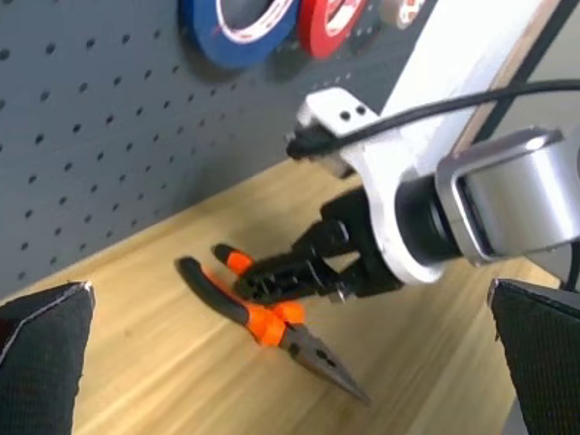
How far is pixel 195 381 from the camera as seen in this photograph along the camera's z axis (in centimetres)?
34.4

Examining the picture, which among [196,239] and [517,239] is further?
[196,239]

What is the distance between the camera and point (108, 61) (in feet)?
0.981

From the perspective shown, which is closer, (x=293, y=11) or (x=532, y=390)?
(x=532, y=390)

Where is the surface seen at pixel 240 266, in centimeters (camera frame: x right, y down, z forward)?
(-3.7, 3.6, 42.5)

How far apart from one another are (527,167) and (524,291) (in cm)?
19.3

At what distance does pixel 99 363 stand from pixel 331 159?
178 mm

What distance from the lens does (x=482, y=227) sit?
0.295m

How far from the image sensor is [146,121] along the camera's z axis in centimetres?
35.7

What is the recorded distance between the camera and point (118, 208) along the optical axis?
1.270 feet

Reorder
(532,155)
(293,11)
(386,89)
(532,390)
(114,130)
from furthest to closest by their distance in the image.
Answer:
1. (386,89)
2. (293,11)
3. (114,130)
4. (532,155)
5. (532,390)

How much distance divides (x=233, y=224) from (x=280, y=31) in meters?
0.160

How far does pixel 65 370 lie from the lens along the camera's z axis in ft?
0.287

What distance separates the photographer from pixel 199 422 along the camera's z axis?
322mm

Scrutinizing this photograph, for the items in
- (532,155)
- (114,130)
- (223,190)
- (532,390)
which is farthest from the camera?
(223,190)

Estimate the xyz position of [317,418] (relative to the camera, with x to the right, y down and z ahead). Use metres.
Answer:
(0.016, 0.125, 0.359)

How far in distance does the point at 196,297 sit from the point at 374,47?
1.109ft

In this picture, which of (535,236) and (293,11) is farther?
(293,11)

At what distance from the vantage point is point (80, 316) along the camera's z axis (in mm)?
96

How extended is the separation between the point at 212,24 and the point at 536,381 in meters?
0.289

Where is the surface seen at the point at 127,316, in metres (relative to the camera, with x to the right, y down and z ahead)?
(-0.104, 0.063, 0.362)

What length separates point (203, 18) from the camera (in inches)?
12.75

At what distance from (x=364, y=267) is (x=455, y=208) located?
6.4 centimetres
